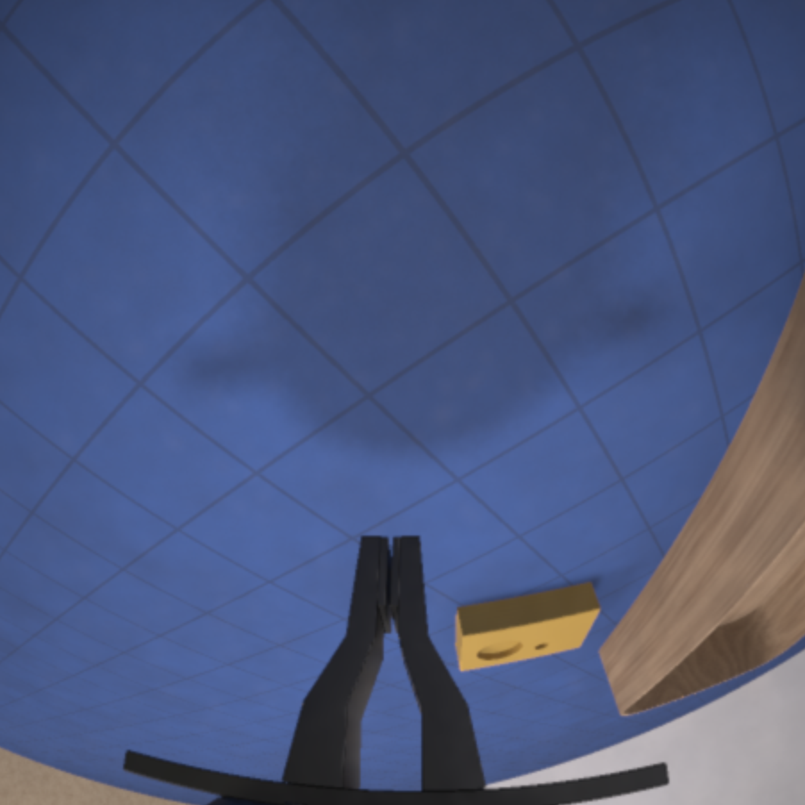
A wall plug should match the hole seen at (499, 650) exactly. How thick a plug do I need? 1.1in
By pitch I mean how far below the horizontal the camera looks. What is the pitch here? 52 deg
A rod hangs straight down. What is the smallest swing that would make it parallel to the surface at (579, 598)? 0 deg
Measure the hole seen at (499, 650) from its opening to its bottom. 0.2in
